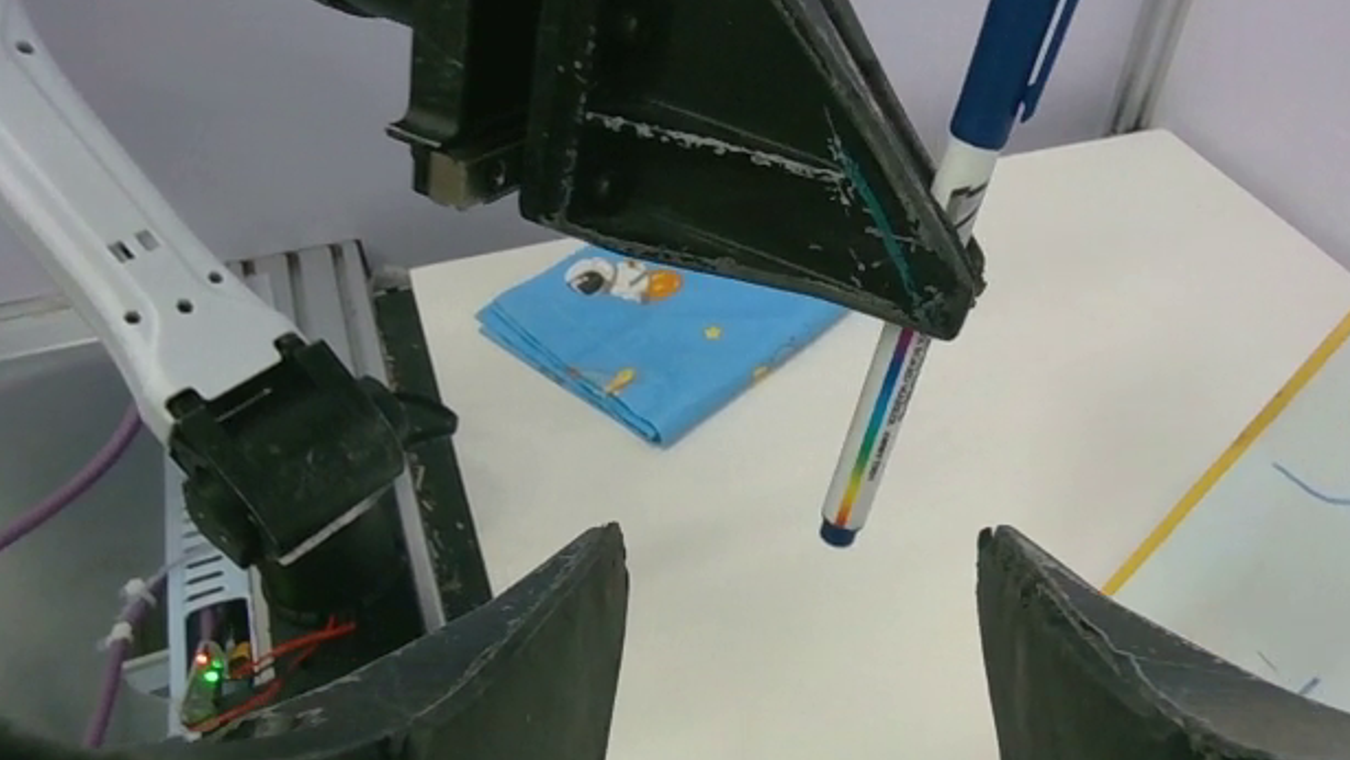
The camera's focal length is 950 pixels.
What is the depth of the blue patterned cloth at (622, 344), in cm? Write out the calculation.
True span ≈ 20.2 cm
Edge pixels: (482, 312), (762, 377)
Apparent span = sqrt((762 - 482)^2 + (377 - 312)^2) = 287 px
Depth = focal length * true span / apparent span = 950 * 20.2 / 287 = 66.9 cm
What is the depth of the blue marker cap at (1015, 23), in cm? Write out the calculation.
True span ≈ 1.3 cm
Edge pixels: (986, 14), (1061, 39)
Apparent span = sqrt((1061 - 986)^2 + (39 - 14)^2) = 79 px
Depth = focal length * true span / apparent span = 950 * 1.3 / 79 = 15.6 cm
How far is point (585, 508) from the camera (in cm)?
55.2
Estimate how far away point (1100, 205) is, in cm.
81.1
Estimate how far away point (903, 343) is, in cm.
19.5
